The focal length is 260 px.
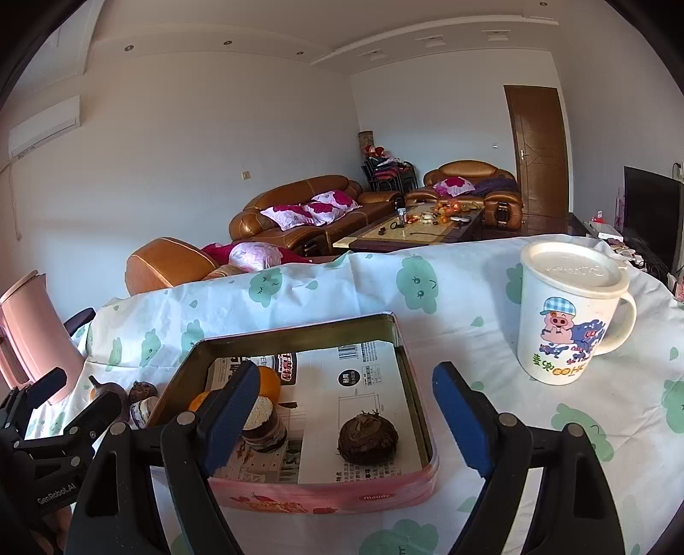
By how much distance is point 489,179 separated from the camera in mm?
2901

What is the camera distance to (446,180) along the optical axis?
10.388 ft

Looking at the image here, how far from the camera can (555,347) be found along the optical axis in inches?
5.74

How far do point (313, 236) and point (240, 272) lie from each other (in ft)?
3.71

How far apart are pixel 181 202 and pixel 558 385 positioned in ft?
9.11

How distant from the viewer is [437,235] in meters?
1.53

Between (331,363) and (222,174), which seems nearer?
(331,363)

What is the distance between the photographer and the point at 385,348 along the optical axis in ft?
0.80

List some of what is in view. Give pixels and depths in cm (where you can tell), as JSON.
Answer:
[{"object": "tin", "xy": [299, 491], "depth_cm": 10.0}, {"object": "water chestnut", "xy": [368, 440]}]

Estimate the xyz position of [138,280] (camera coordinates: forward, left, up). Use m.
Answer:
(1.229, 1.256, 0.082)

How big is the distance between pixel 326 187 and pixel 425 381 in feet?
11.09

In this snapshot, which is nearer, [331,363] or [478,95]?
[331,363]

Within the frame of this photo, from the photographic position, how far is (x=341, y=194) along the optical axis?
310.4 cm

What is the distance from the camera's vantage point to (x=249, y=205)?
103.05 inches

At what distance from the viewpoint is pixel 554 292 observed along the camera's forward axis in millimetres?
133

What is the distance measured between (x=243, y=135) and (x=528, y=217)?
4.04 m

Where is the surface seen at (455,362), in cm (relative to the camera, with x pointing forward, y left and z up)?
(21.5, -9.9, -6.1)

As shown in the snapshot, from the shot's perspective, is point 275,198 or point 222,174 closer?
point 222,174
